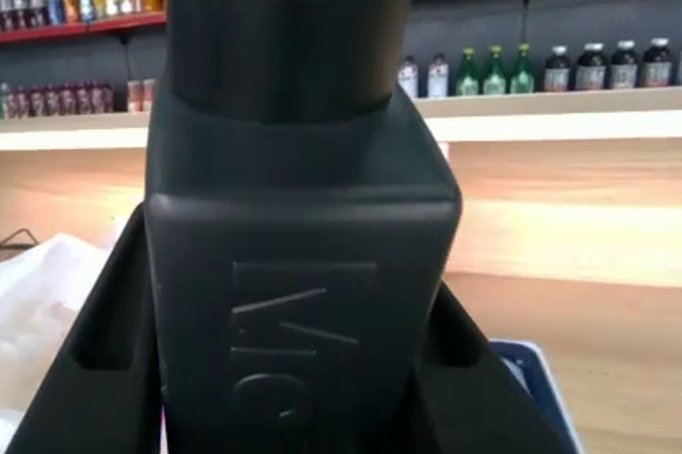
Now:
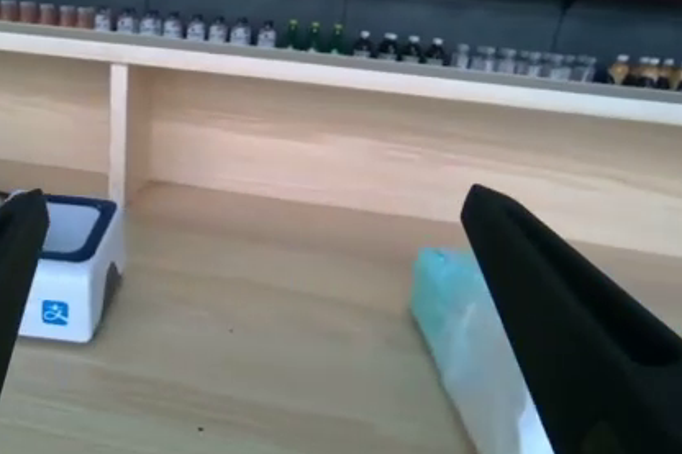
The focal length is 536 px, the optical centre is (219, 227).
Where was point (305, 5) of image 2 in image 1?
[475, 30]
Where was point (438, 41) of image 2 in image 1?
[660, 42]
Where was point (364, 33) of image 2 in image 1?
[558, 49]
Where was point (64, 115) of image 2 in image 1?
hidden
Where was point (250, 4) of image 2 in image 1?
[412, 40]
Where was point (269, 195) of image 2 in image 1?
[615, 279]
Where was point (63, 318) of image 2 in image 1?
out of view
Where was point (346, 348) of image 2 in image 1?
out of view
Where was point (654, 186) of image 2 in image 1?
out of view
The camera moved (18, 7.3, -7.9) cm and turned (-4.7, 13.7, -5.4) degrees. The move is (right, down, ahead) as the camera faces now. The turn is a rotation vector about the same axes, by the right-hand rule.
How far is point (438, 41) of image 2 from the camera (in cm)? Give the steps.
In image 1: (660, 42)
Lens distortion: small
Corrected for the turn = (660, 42) rotated by (4.7, -13.7, 5.4) degrees = (500, 55)
Shift in x = 500 - 438 = 62 px
Pixels from centre = 500 - 219 = 281 px
Depth = (focal length * move right - pixels from centre * move ahead) / shift = (536 * 18 - 281 * (-7.9)) / 62 = (9648 - (-2219.9)) / 62 = 11867.9 / 62 = 191.4 cm
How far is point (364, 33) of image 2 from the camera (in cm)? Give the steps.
In image 1: (558, 49)
Lens distortion: small
Corrected for the turn = (558, 49) rotated by (4.7, -13.7, 5.4) degrees = (421, 47)
Shift in x = 421 - 364 = 57 px
Pixels from centre = 421 - 219 = 202 px
Depth = (focal length * move right - pixels from centre * move ahead) / shift = (536 * 18 - 202 * (-7.9)) / 57 = (9648 - (-1595.8)) / 57 = 11243.8 / 57 = 197.3 cm
